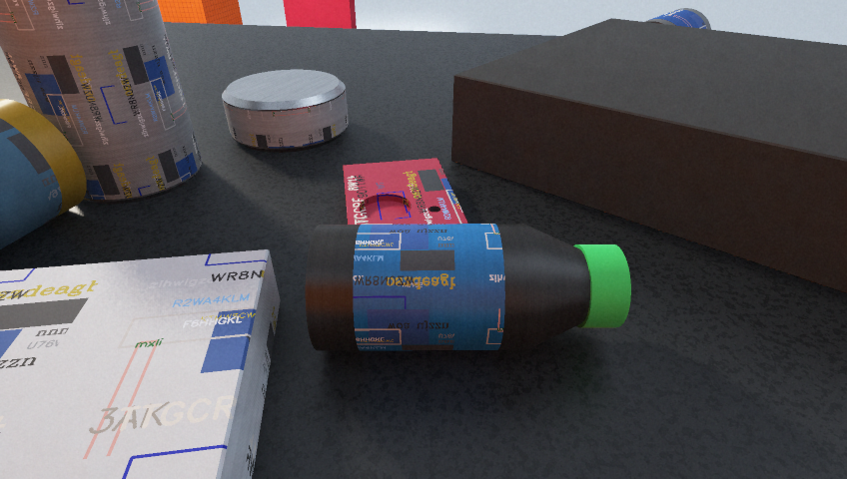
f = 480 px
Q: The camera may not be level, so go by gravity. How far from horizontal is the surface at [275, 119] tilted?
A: 90 deg
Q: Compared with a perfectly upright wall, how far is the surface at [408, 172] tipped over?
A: 90 deg
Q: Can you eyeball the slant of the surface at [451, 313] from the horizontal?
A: 73 deg
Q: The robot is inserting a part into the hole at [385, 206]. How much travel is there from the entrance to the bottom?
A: 0.004 metres
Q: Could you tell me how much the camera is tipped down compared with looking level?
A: 34 deg
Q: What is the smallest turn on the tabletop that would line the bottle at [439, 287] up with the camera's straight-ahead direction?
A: 90 deg
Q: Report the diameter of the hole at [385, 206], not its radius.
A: 0.026 metres
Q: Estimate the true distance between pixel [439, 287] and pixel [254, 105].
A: 0.219 metres
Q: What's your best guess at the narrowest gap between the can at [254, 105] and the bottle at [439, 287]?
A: 0.154 metres
